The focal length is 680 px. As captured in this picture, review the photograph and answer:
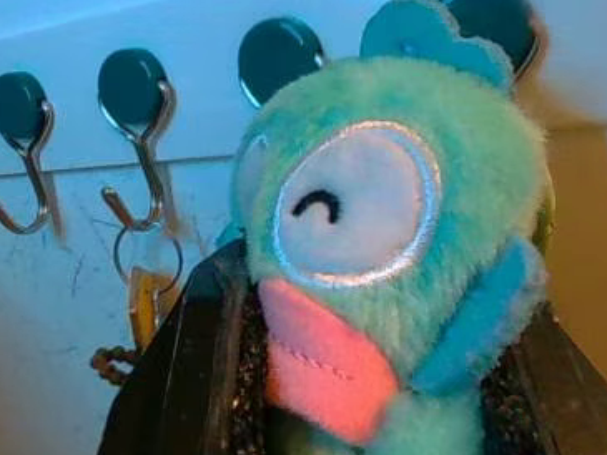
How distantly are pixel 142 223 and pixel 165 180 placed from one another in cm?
1.2

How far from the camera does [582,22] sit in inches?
4.45

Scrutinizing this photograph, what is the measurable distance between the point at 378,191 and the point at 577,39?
0.196 ft

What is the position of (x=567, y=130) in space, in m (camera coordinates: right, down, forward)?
(0.047, -0.017, 0.119)

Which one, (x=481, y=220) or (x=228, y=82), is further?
(x=228, y=82)

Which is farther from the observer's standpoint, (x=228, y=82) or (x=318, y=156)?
(x=228, y=82)

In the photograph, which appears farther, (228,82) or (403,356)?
(228,82)

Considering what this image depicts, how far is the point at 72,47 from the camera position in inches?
6.56

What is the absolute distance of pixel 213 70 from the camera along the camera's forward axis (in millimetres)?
150

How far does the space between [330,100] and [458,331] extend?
0.034m

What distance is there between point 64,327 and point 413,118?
5.92 inches

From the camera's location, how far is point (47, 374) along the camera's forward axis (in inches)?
8.15

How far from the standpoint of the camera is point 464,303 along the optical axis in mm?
73

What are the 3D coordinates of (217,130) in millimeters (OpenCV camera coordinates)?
(-20, -22, 153)

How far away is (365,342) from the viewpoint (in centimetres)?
7.3

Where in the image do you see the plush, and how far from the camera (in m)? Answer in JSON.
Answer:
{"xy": [389, 216], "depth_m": 0.076}

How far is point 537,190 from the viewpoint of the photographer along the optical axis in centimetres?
7.7

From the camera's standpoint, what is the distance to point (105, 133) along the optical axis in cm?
16.8
